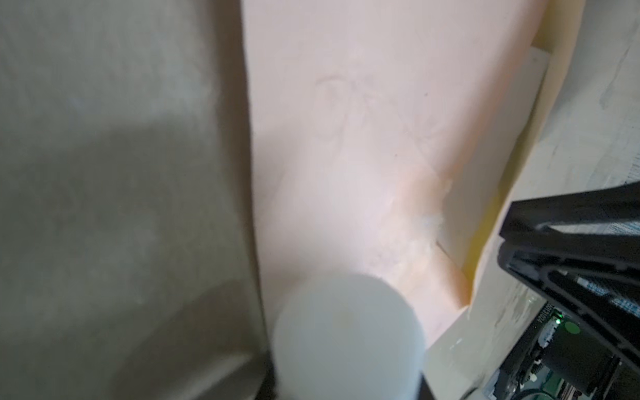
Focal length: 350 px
Input: Distance of pixel <90, 32> from the lens? Give it in cm. Number only.
Output: 4.3
Input: Along the viewing direction, how far away is pixel <279, 256>? Give it in cm. Number only.
Output: 8.0
Input: How far from the camera would you say pixel <84, 367> is? Give it in cm. Number only.
Output: 6.5
Input: How far off is pixel <251, 226> from whoever took this picture? Give it in cm. Number only.
Output: 7.3
Input: Pixel <72, 143> or pixel <203, 344>, farther from camera?
Output: pixel <203, 344>
Input: distance camera pixel <130, 329>
Give it in cm. Number only.
Output: 6.7
